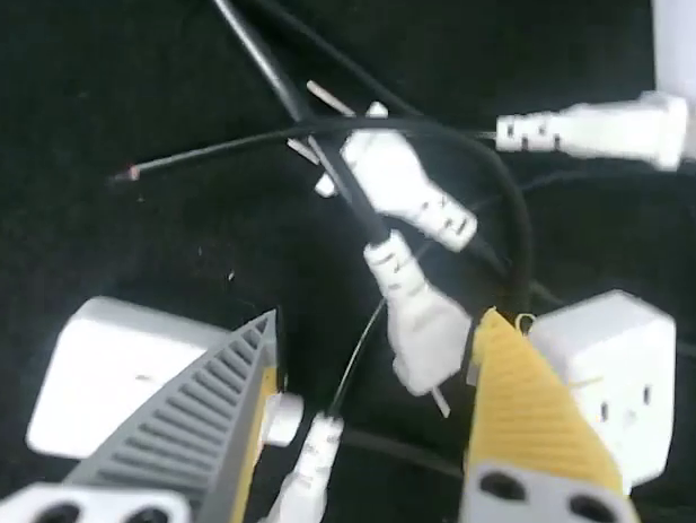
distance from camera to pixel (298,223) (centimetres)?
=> Roughly 13.5 centimetres.
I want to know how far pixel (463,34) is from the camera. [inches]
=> I'd say 5.2 inches.
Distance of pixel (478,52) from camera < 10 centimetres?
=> No.
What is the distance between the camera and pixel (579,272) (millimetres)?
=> I'd estimate 146 millimetres.
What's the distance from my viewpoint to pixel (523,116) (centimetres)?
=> Approximately 13.6 centimetres.
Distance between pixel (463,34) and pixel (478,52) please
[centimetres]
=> I'd say 0.6 centimetres.
